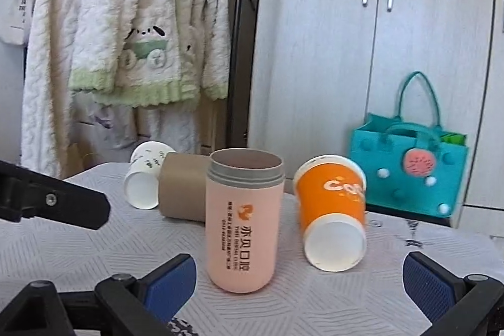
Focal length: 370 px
**Question:** Does the paper cup near (328, 185) measure less than 9.2 centimetres from side to side? (yes/no)
**Answer:** yes

**Question:** Estimate the camera's range to the paper cup near (328, 185). Reply in plain English.
**Answer:** 38.8 centimetres, roughly.

**Question:** What's the distance from my viewpoint to the gift bag near (412, 165)? Reply in plain English.
**Answer:** The gift bag near (412, 165) sits about 85.9 centimetres away.

